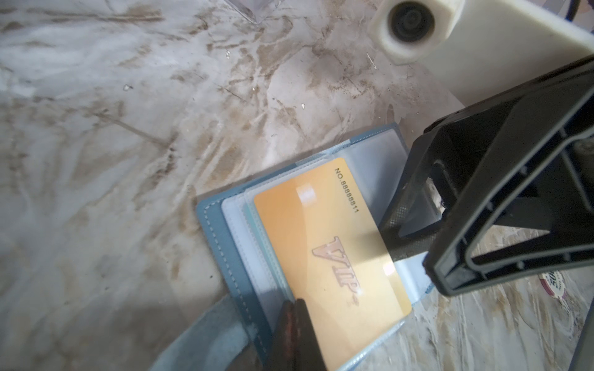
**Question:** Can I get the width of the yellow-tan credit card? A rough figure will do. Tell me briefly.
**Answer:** 5 centimetres or so.

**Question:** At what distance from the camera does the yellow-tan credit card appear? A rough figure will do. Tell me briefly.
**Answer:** 10 centimetres, roughly.

